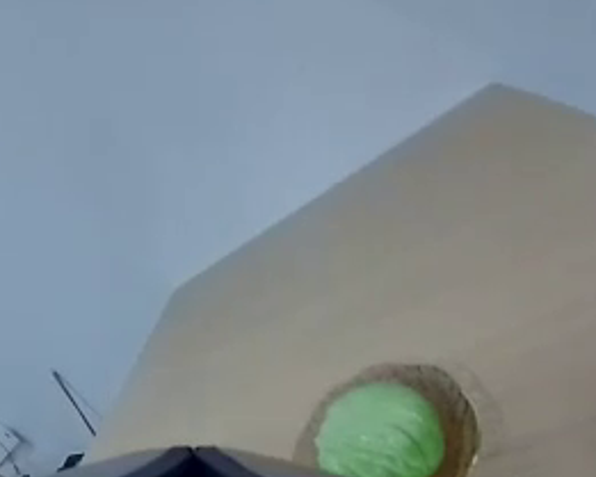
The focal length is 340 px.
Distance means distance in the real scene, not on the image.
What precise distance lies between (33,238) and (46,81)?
0.53 m

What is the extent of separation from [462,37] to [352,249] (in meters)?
0.50

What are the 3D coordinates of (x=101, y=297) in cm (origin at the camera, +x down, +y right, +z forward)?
(19.1, -64.7, 100.9)

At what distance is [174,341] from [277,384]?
36.9cm

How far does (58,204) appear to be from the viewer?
33.99 inches

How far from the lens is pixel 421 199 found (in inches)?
21.38

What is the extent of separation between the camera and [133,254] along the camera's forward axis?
925mm

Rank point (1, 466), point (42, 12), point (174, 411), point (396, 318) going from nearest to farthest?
1. point (396, 318)
2. point (174, 411)
3. point (42, 12)
4. point (1, 466)

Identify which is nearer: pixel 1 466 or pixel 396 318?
pixel 396 318

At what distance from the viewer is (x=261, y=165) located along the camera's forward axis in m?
0.80

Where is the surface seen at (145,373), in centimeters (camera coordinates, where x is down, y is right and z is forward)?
(28.8, -31.5, 64.4)

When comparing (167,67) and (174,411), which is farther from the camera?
(167,67)

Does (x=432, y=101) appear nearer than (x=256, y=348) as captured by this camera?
No

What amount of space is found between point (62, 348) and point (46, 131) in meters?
0.91

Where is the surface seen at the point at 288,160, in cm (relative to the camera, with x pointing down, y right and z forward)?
(-17.4, -1.7, 79.2)

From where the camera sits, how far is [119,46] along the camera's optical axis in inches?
26.67

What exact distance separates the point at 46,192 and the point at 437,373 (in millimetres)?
1054

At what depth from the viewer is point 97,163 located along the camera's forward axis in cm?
80.7

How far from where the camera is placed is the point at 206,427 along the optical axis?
1.331 ft

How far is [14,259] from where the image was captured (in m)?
0.96

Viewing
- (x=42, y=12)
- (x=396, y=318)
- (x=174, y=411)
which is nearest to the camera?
(x=396, y=318)

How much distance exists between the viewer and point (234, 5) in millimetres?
650

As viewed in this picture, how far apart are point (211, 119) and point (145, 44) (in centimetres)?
22.8
